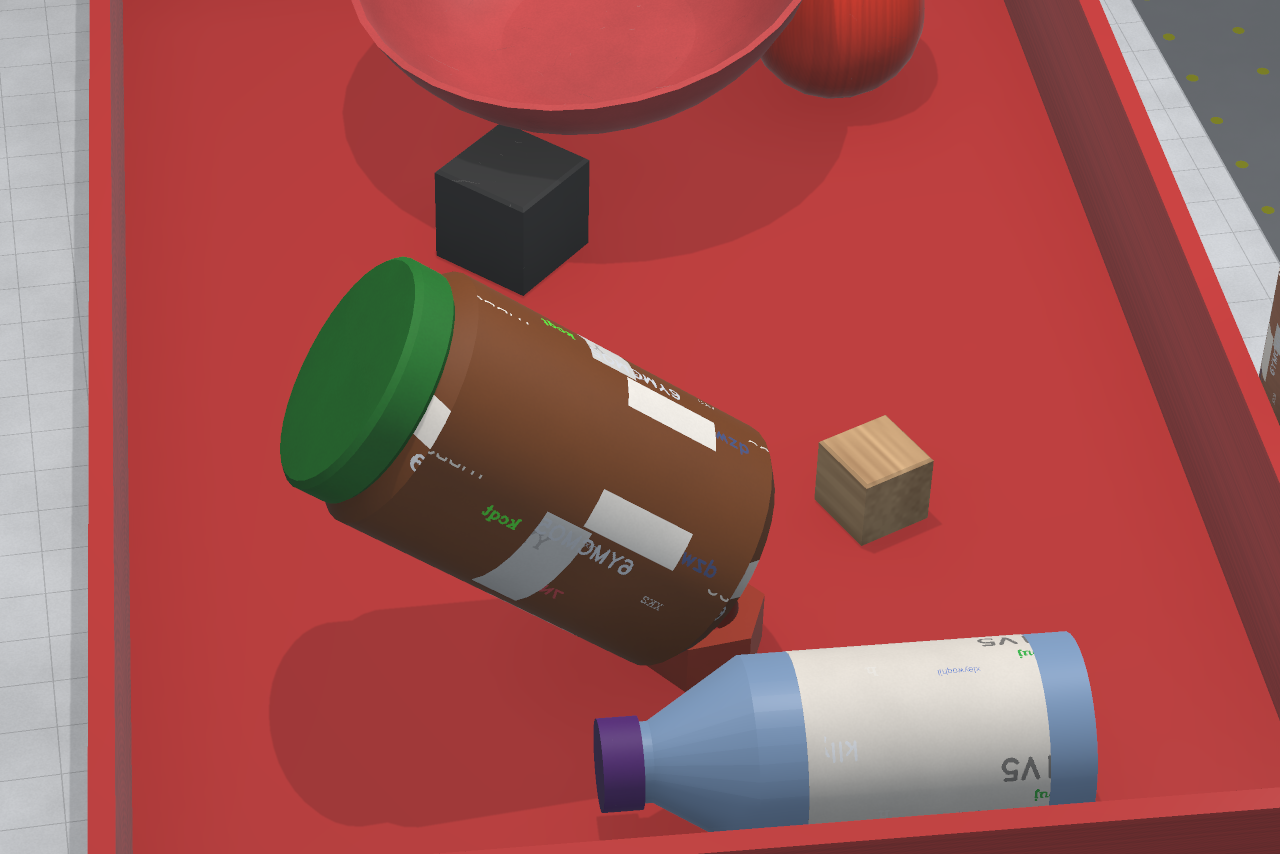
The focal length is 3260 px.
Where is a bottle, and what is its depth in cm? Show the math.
Position in the image: (862, 735)
Edge pixels: (594, 753), (1094, 714)
Apparent span = √((1094 - 594)² + (753 - 714)²) = 502 px
Actual span ≈ 15.7 cm
Distance = focal length · actual span / apparent span = 3260 · 15.7 / 502 = 102.0 cm
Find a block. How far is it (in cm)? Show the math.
Position in the image: (873, 480)
Edge pixels: (819, 502), (928, 456)
Apparent span = √((928 - 819)² + (502 - 456)²) = 118 px
Actual span ≈ 4.4 cm
Distance = focal length · actual span / apparent span = 3260 · 4.4 / 118 = 121.6 cm
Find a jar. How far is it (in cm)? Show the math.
Position in the image: (528, 461)
Edge pixels: (309, 351), (752, 573)
Apparent span = √((752 - 309)² + (573 - 351)²) = 496 px
Actual span ≈ 16.0 cm
Distance = focal length · actual span / apparent span = 3260 · 16.0 / 496 = 105.2 cm
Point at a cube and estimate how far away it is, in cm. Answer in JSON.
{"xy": [512, 208], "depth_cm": 123.9}
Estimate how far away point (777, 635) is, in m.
1.125
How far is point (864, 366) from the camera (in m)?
1.237
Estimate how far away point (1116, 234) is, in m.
1.269
